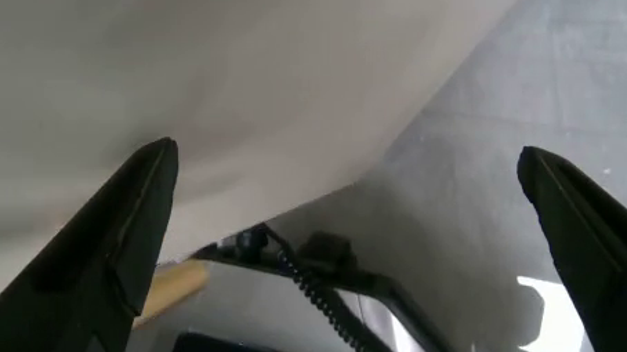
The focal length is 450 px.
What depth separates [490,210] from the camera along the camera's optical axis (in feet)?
2.102

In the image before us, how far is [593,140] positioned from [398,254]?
312mm

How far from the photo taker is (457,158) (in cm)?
65.1

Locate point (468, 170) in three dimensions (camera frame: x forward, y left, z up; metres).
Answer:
(0.647, -0.224, 0.008)

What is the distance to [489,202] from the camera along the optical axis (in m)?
0.640

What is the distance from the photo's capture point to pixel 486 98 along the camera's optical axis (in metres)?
0.634

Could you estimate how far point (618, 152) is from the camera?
0.584 metres

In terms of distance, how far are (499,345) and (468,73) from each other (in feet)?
1.302

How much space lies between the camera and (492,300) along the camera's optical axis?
2.141 ft

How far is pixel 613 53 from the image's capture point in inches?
22.76

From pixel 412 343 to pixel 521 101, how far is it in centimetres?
37.4

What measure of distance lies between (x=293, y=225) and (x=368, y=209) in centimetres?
13.2

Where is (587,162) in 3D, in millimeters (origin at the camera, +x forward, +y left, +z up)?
(596, -367, 18)

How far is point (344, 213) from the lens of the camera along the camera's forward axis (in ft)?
2.363

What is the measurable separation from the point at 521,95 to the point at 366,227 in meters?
0.294

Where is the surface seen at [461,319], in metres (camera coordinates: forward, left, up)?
(0.671, -0.221, -0.214)

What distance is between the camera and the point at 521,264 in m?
0.633

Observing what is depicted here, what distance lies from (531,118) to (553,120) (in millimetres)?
28
